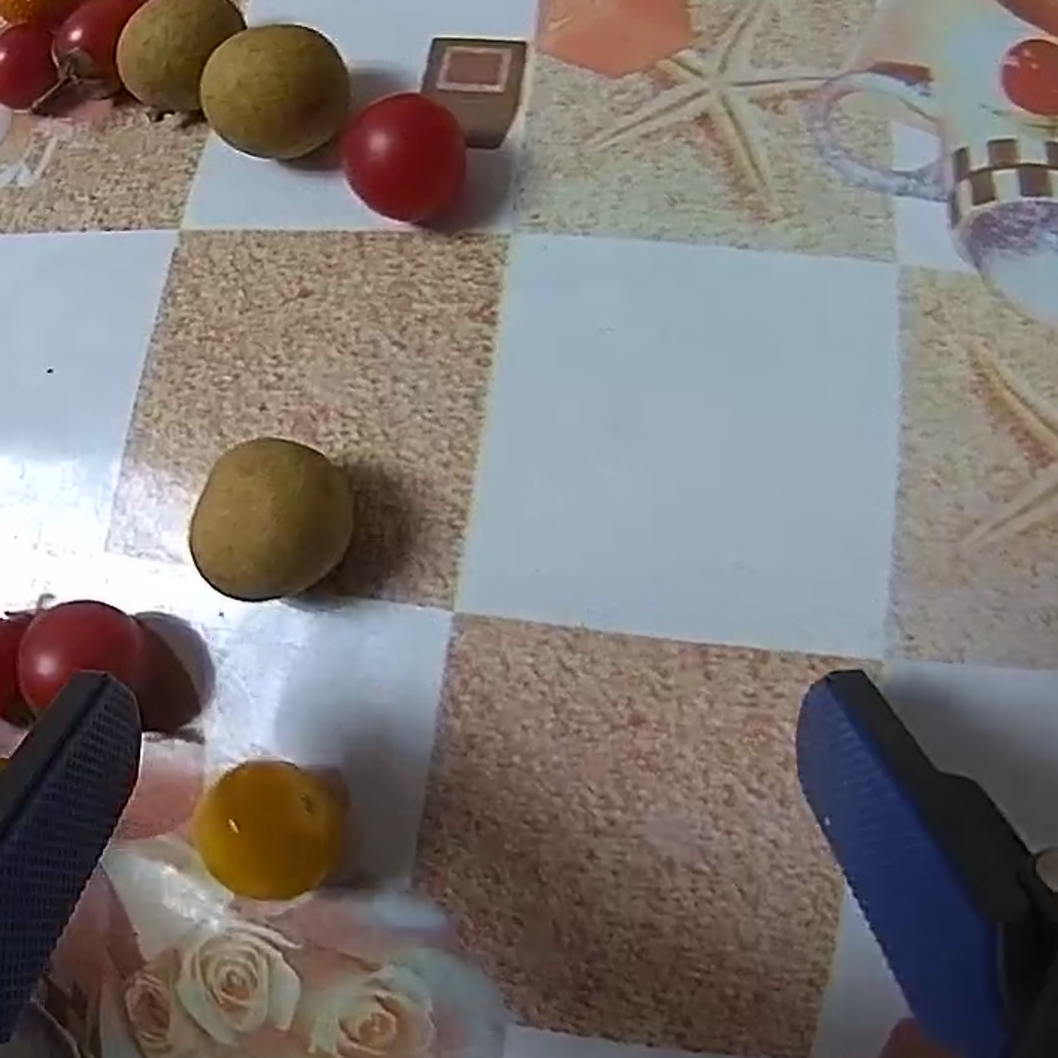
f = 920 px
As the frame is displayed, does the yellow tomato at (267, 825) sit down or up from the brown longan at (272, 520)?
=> down
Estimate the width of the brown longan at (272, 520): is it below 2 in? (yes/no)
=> Yes
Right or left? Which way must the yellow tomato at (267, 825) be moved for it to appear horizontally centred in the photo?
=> right
